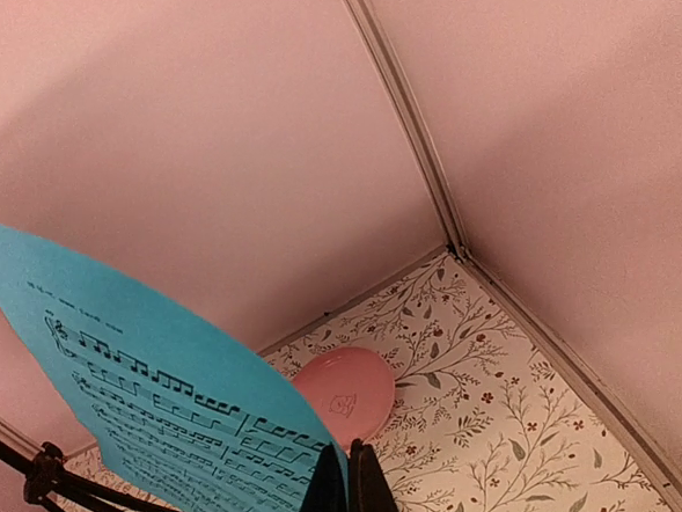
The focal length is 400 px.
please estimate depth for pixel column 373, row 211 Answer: 0.711m.
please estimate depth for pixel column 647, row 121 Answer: 0.205m.
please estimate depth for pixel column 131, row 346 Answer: 0.085m.
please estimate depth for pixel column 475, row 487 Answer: 0.412m.
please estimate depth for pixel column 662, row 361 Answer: 0.301m.
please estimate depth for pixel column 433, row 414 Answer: 0.518m.
